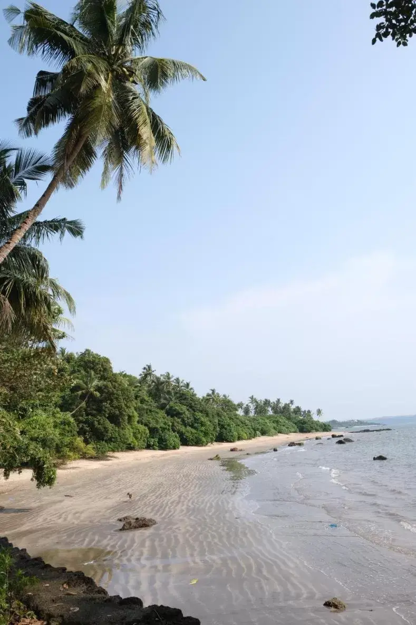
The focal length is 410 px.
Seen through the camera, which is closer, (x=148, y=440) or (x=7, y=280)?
(x=7, y=280)

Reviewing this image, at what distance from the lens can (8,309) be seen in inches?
381

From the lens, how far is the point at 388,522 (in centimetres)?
1348

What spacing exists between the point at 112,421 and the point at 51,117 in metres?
32.9

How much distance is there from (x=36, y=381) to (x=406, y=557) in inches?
487

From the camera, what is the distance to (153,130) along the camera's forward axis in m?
13.0

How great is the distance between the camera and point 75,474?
92.3ft

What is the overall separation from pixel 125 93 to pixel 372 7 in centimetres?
856

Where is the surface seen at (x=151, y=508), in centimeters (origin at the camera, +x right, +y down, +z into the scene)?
(-219, 758, 1583)

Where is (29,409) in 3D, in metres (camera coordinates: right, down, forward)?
(-10.33, 5.64, 23.64)

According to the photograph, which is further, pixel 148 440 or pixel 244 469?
pixel 148 440

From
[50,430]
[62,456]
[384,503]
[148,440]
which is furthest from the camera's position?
[148,440]

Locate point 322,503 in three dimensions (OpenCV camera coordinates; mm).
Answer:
(4732, 7905, 16875)

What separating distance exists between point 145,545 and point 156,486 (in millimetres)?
12023

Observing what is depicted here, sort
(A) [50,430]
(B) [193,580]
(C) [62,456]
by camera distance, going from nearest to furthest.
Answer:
(B) [193,580] → (A) [50,430] → (C) [62,456]

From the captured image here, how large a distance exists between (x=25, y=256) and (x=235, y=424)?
70.6 meters

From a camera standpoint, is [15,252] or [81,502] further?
[81,502]

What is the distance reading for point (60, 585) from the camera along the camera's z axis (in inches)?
250

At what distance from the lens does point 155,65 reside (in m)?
12.3

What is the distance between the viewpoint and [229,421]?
2844 inches

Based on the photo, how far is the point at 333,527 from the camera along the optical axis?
41.4 ft

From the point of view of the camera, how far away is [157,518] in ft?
45.6

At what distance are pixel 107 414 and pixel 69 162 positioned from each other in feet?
104
